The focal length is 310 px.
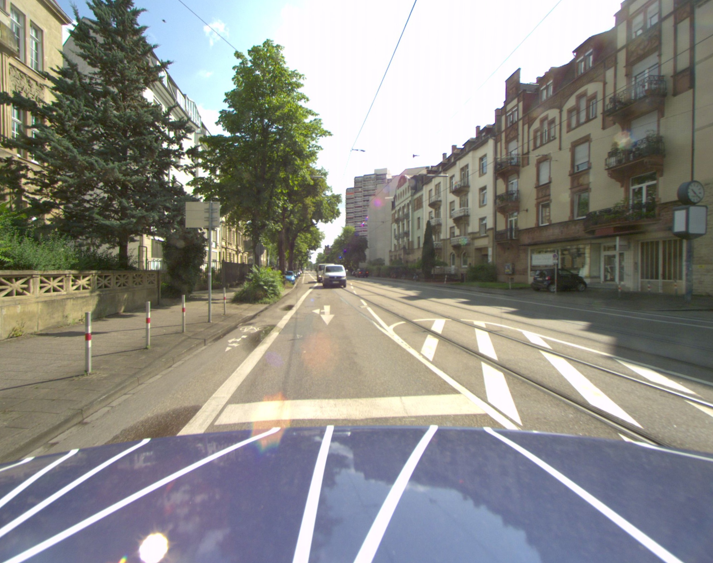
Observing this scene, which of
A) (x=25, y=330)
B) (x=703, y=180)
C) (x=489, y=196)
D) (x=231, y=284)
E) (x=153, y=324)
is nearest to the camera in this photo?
(x=25, y=330)

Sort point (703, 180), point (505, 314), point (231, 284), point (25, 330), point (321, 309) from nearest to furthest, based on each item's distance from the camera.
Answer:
point (25, 330)
point (505, 314)
point (321, 309)
point (703, 180)
point (231, 284)

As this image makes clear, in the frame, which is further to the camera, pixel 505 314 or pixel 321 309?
pixel 321 309

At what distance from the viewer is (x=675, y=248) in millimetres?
18390

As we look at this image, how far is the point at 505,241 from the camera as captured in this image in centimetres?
3074

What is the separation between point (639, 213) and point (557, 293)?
246 inches

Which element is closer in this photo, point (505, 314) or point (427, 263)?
point (505, 314)

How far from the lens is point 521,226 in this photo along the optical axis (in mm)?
29995

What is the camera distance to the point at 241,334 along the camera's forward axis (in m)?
8.22

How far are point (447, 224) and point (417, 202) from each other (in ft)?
42.9

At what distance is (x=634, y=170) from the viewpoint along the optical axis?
2015 centimetres

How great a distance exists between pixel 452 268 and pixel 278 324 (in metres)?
34.7

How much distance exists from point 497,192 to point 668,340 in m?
28.5

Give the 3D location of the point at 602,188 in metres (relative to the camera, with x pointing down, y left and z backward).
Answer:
(-6.34, -16.47, -22.12)

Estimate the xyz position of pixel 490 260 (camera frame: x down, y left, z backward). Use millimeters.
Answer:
(-2278, -14198, -34266)

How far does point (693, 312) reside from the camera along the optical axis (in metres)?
13.2

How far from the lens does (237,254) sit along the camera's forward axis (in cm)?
5131

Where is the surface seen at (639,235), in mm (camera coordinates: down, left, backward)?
(-2792, -16666, -19740)

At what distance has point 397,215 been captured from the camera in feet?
219

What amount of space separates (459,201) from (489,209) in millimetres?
6571

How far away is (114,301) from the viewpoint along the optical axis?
29.4 ft

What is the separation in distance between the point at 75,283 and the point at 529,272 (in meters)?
31.4

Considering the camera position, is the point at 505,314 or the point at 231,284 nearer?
the point at 505,314
